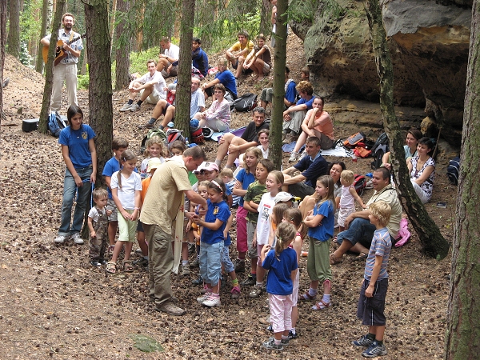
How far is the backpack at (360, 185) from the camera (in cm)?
999.2
